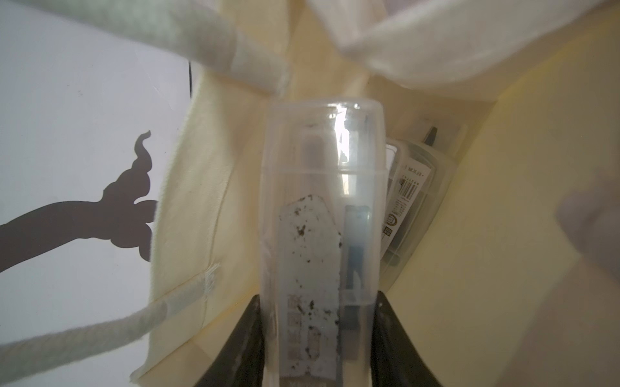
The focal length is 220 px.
The distance from the camera to point [113, 222] is 32cm.
Along the camera's viewing axis, point [127, 90] is 31cm out.
Between point [97, 100] and point [337, 364], the one more in the foreground is point [337, 364].
